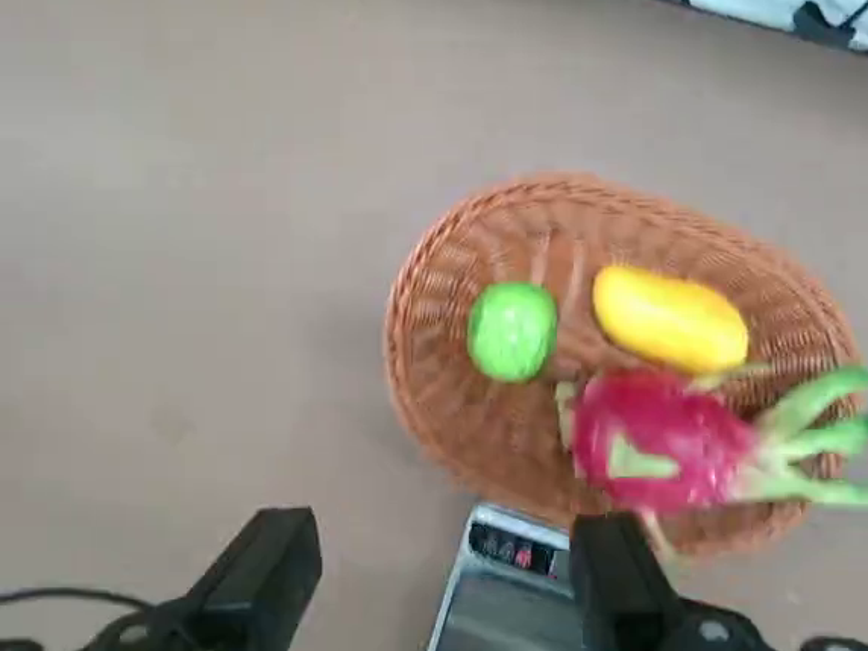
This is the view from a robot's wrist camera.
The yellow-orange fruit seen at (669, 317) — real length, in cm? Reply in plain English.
11.5 cm, roughly.
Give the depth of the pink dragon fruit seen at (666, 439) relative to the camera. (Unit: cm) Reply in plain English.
Estimated at 36.7 cm.
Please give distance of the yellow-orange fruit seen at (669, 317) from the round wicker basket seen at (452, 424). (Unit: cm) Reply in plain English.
Looks like 18.3 cm.
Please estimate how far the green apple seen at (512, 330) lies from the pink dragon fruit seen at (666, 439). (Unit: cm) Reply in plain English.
approx 12.6 cm
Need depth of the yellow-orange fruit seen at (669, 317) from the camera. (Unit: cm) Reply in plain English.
Around 41.2 cm.
